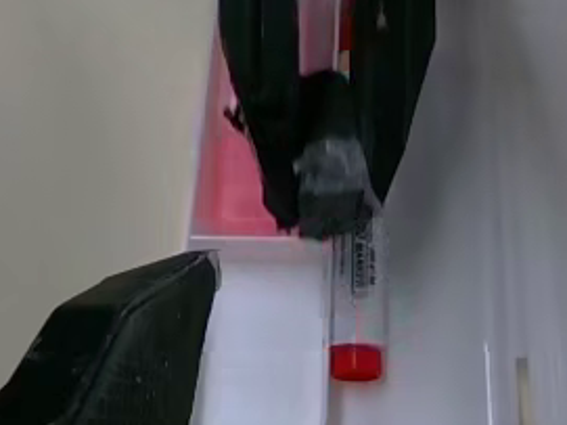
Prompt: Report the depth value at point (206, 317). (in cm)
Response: 10.3

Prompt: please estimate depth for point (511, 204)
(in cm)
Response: 22.6

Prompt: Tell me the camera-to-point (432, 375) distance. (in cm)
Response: 21.3

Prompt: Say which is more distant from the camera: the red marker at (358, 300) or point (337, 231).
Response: red marker at (358, 300)

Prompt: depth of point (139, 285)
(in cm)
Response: 8.8

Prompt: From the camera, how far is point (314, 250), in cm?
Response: 22.4

